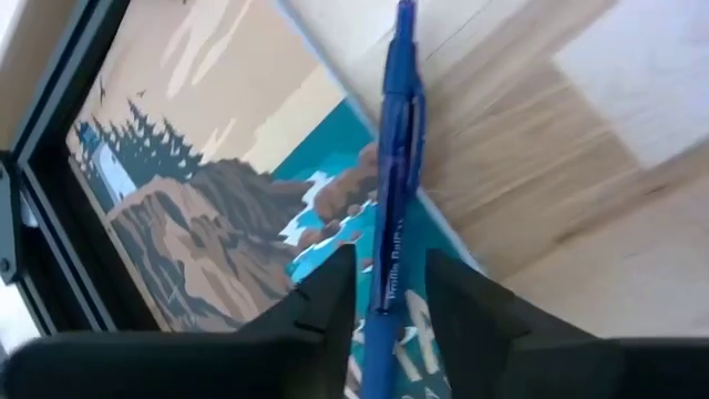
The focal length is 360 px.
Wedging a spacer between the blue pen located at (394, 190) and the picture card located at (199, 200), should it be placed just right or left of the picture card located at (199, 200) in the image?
right
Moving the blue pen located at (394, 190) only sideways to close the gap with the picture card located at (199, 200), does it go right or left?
left
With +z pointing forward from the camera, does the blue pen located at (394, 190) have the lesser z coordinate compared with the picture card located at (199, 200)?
yes
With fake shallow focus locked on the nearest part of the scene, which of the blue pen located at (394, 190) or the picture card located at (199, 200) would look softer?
the picture card
